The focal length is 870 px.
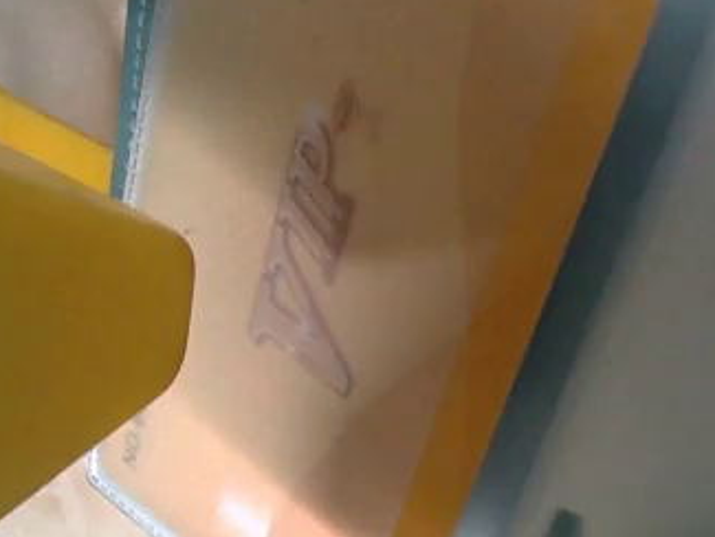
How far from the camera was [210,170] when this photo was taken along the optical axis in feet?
0.34

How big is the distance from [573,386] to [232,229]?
0.142 feet

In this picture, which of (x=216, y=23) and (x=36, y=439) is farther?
(x=216, y=23)

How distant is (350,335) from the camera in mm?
96

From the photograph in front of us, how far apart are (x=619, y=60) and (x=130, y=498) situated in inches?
3.61

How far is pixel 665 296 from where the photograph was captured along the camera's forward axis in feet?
0.27

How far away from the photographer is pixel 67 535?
18.1 centimetres

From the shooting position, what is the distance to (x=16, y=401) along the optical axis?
6.6cm

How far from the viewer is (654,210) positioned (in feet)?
0.27

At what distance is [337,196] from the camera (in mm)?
93

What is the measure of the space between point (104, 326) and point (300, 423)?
3.5 cm

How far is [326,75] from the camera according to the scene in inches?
3.60

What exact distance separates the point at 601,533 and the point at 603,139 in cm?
4.0

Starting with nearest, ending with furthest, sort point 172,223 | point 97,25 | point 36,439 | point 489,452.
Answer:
1. point 36,439
2. point 489,452
3. point 172,223
4. point 97,25

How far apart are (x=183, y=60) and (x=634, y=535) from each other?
0.238 feet

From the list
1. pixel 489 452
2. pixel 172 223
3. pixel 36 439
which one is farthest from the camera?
pixel 172 223

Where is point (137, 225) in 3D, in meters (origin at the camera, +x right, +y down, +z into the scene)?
(-0.019, -0.004, 0.076)

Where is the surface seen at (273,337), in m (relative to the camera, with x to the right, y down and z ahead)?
(-0.010, 0.008, 0.103)

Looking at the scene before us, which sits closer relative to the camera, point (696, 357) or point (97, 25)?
point (696, 357)

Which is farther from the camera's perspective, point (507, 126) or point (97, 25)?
point (97, 25)

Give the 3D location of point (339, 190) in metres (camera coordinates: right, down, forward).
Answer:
(-0.002, -0.008, 0.093)

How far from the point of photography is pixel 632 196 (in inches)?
3.17

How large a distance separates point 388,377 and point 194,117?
0.04m
